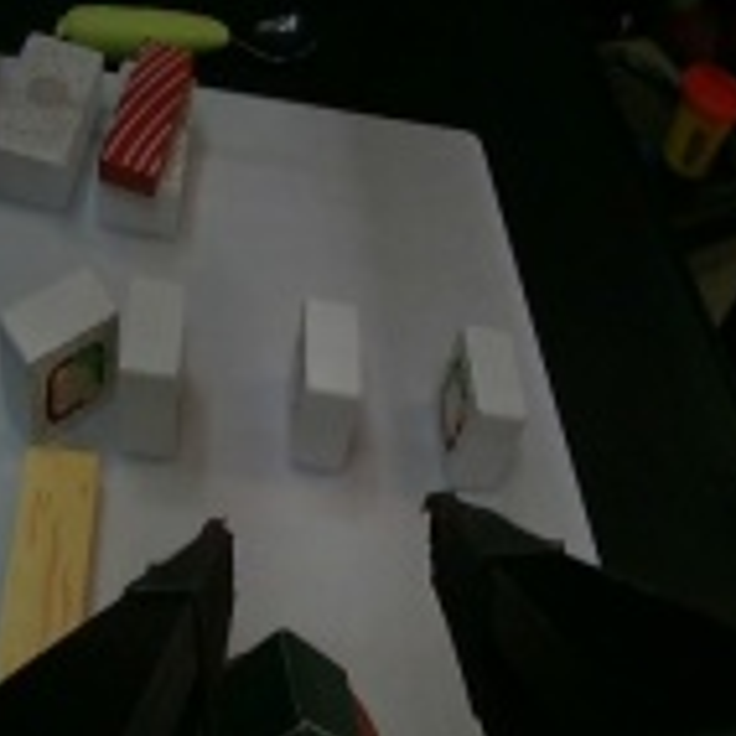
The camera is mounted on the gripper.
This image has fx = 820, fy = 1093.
measured depth of the white sheet at x=225, y=292: 0.364 m
measured depth of the point at x=85, y=246: 0.357 m
measured depth of the point at x=432, y=443: 0.350 m
measured depth of the point at x=292, y=686: 0.202 m
measured depth of the point at x=557, y=251: 0.446 m
measured depth of the point at x=158, y=303: 0.296 m
3D distance between the white sheet at x=225, y=292 and the point at x=717, y=572: 0.234 m
the point at x=552, y=44 observed depth: 0.566 m
